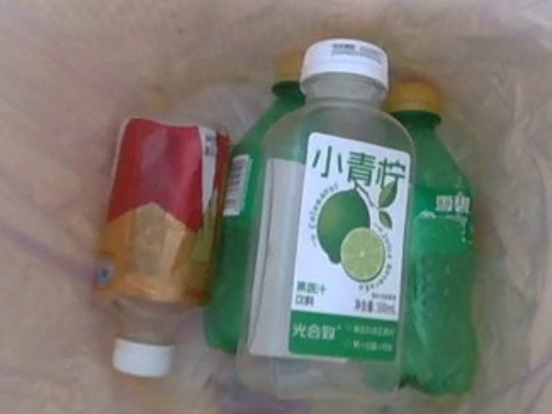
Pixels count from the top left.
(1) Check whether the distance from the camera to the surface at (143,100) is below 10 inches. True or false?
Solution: False
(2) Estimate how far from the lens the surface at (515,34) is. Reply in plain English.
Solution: In this image, the depth of the surface at (515,34) is roughly 10.8 inches.
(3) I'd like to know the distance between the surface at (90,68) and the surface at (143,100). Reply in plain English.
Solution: The surface at (143,100) lies at a distance from the surface at (90,68) of about 2.8 inches.
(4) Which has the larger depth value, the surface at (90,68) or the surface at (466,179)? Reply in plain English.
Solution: Comparing how far the surface at (90,68) and the surface at (466,179) are from the camera, the farther is the surface at (466,179).
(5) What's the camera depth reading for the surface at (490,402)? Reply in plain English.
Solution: The range from the camera to the surface at (490,402) is 12.0 inches.
